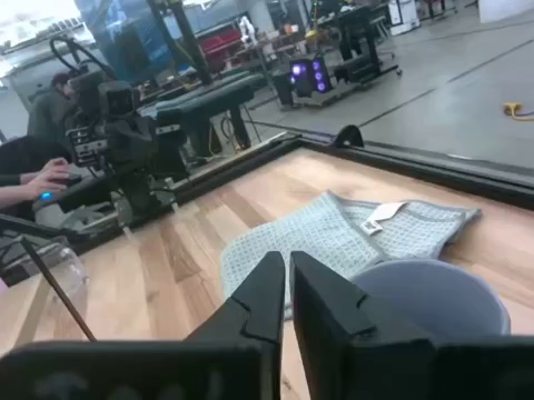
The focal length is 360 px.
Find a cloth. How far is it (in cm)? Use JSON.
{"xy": [319, 231], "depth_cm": 43.3}
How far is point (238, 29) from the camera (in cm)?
483.4
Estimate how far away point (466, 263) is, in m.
0.334
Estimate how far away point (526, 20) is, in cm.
471.5
